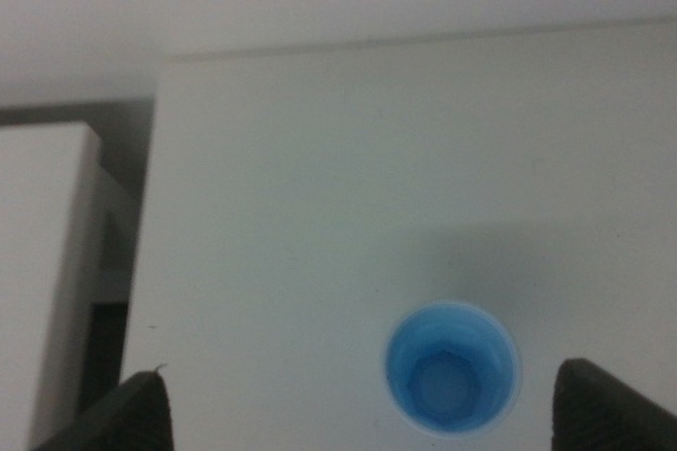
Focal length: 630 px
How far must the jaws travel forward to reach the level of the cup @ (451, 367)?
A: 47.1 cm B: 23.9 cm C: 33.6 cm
B
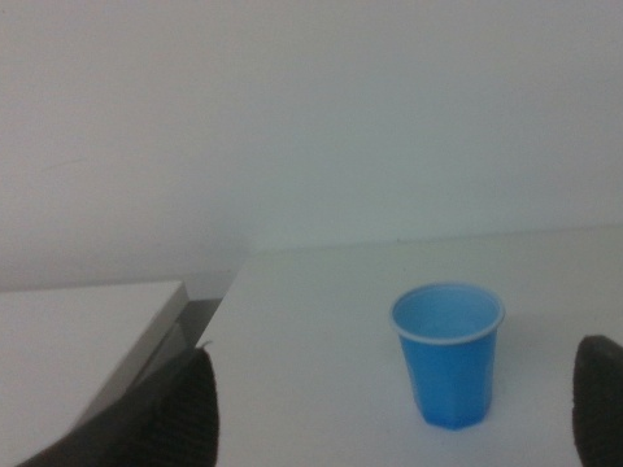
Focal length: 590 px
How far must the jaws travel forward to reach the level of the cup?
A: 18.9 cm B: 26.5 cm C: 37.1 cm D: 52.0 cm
A
